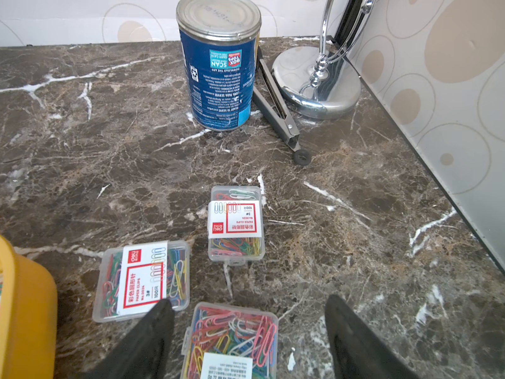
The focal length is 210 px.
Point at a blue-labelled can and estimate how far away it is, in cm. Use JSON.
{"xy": [219, 25], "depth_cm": 19.9}
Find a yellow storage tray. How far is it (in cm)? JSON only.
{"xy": [30, 290], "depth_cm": 13.8}
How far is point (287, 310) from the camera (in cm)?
19.3
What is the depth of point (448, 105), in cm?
32.3
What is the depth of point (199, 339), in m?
0.161
